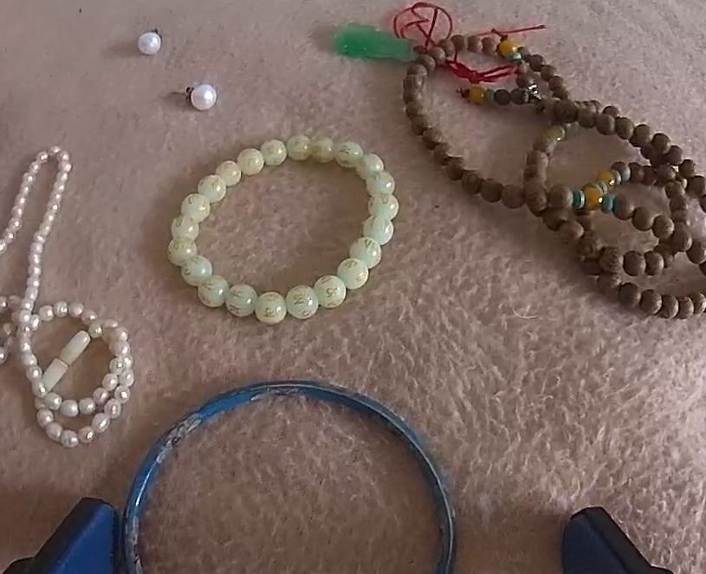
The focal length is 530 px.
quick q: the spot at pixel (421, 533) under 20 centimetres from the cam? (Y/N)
Y
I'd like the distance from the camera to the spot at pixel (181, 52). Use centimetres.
18.1
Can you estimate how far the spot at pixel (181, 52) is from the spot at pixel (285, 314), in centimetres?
12.0
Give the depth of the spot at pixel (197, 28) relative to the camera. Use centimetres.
19.0
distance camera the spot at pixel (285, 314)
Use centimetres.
12.6
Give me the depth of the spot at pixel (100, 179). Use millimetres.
149
